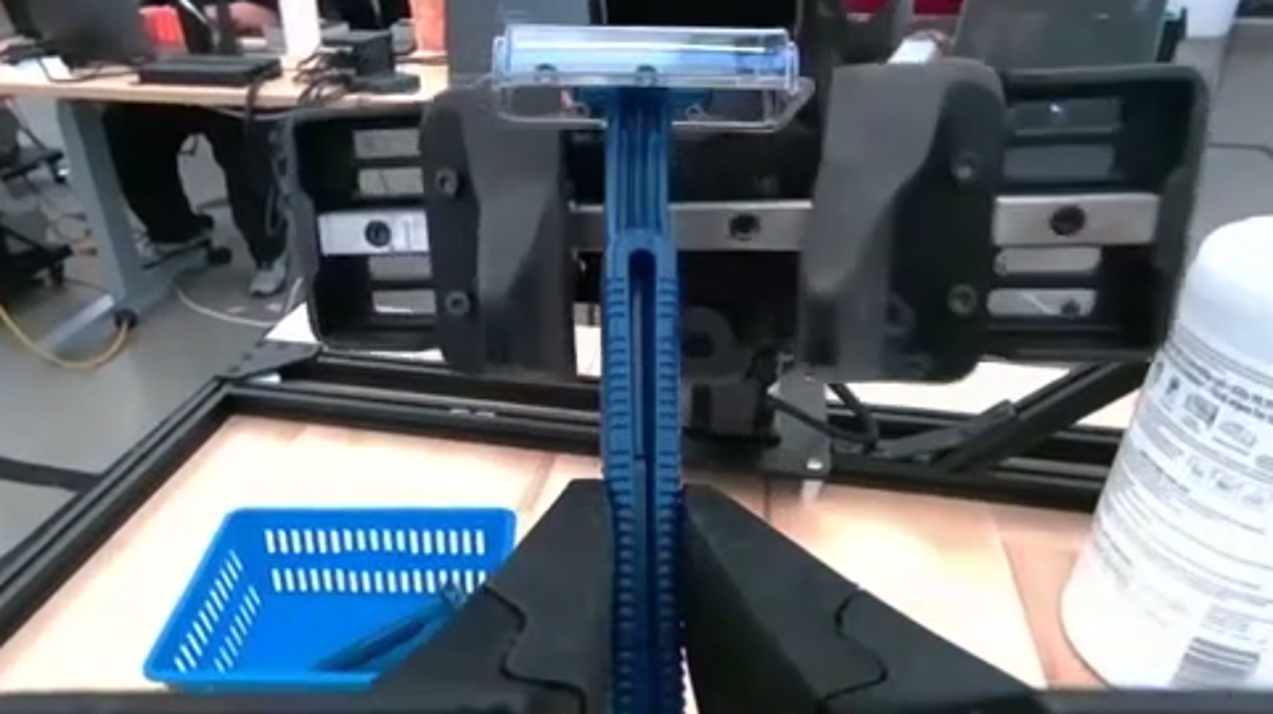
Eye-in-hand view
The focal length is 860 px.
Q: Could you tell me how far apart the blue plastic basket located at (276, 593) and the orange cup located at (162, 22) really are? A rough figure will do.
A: 84 inches
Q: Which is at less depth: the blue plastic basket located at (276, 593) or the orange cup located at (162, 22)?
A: the blue plastic basket
